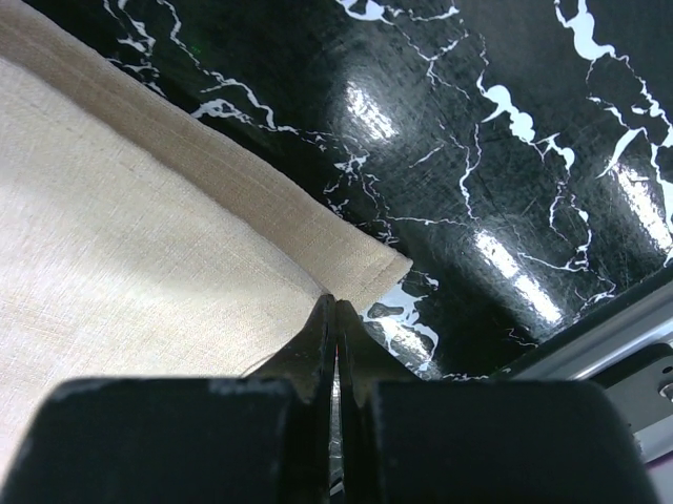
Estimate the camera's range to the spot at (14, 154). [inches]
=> 5.5 inches
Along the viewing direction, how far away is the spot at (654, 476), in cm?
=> 32.6 centimetres
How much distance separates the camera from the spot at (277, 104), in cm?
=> 14.2 centimetres
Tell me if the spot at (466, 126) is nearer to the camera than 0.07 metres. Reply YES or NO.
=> NO
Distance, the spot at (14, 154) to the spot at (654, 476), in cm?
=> 45.9 centimetres
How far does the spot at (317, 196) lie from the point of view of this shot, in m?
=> 0.164 metres
